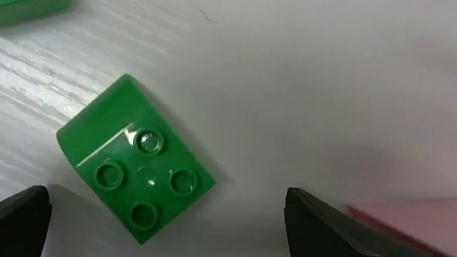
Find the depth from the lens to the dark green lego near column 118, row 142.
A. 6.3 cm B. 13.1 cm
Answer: B. 13.1 cm
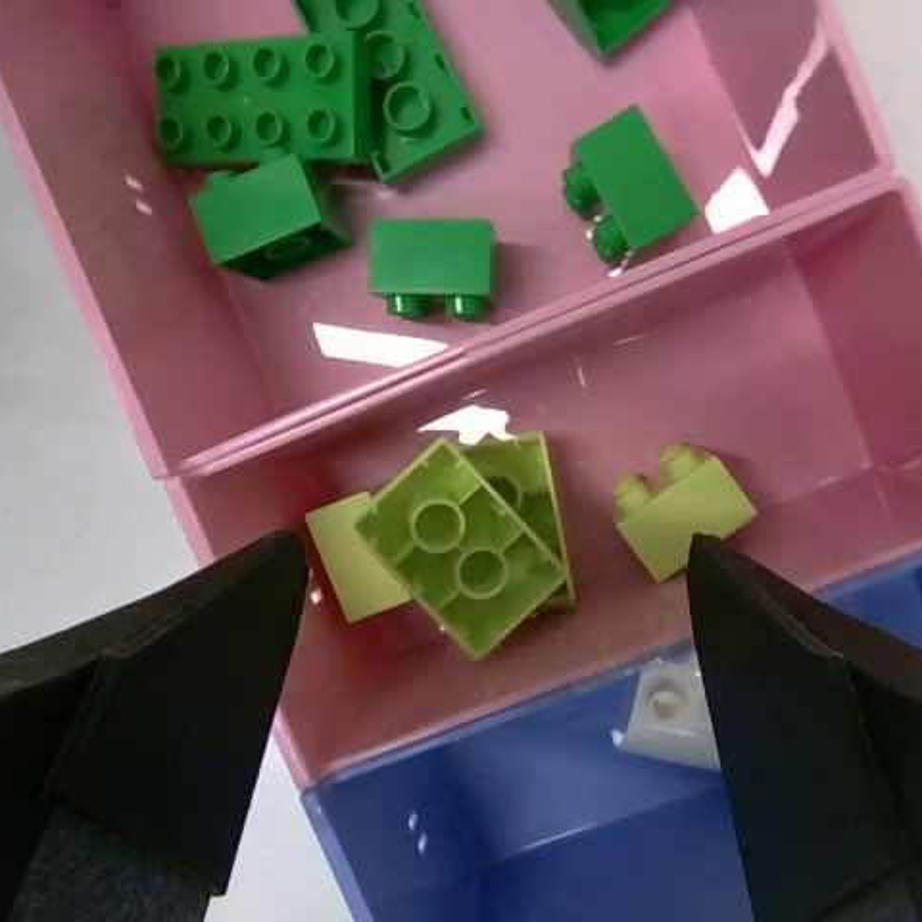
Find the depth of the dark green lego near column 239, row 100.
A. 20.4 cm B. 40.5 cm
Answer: A. 20.4 cm
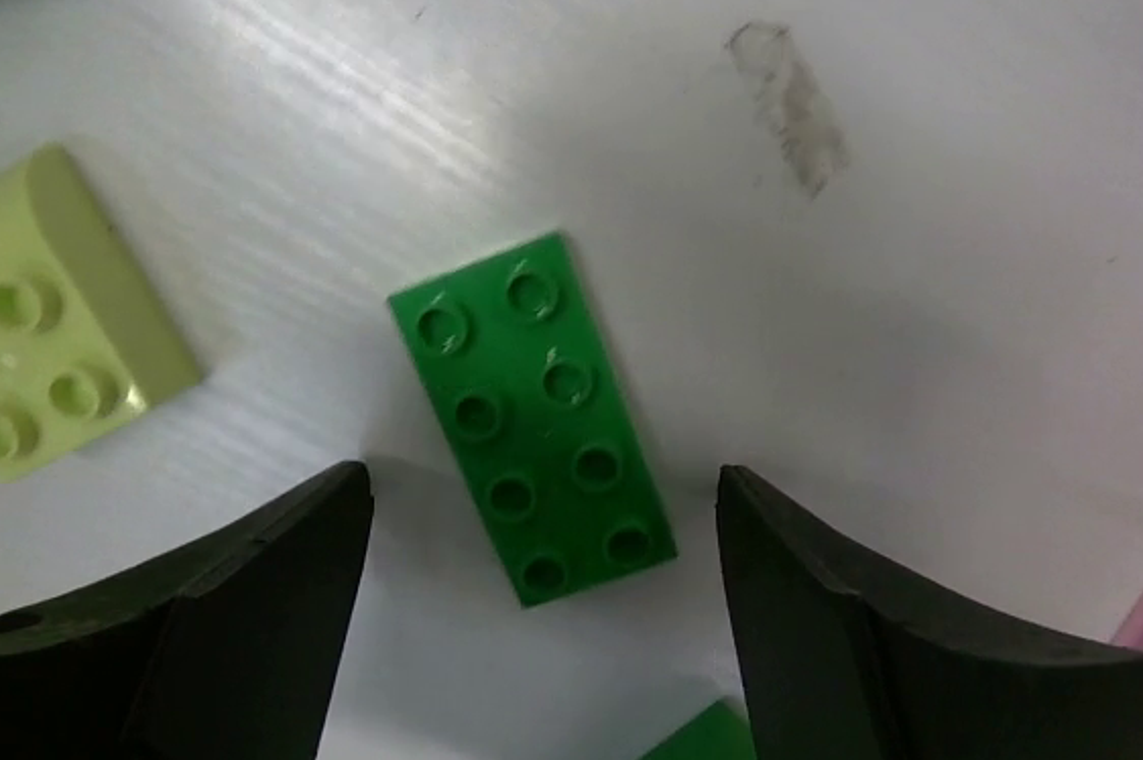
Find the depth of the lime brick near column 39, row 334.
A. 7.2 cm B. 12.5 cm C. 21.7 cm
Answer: B. 12.5 cm
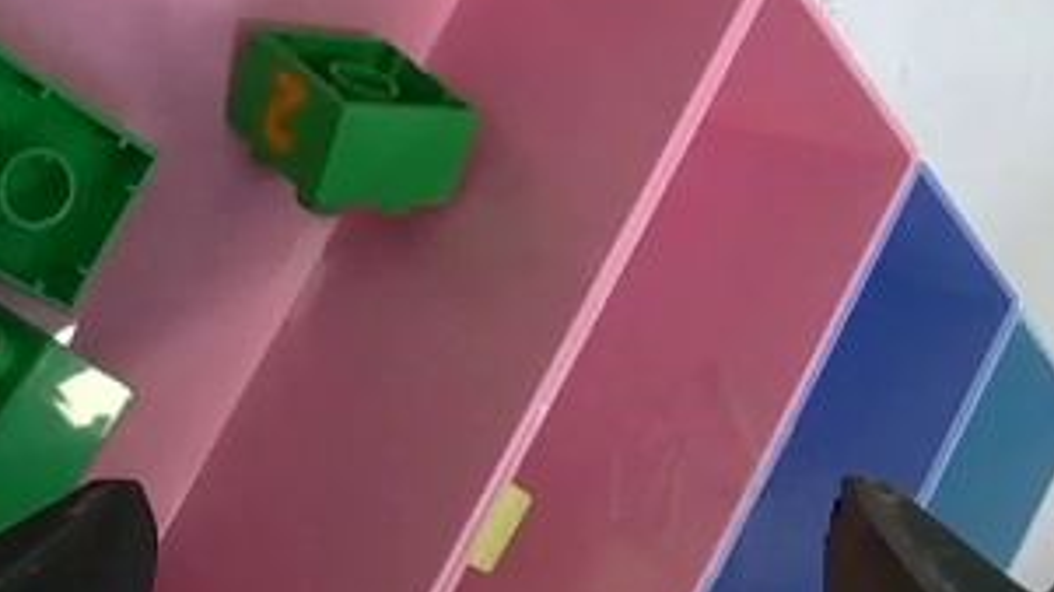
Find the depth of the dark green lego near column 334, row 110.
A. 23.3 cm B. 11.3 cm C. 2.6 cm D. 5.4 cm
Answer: A. 23.3 cm
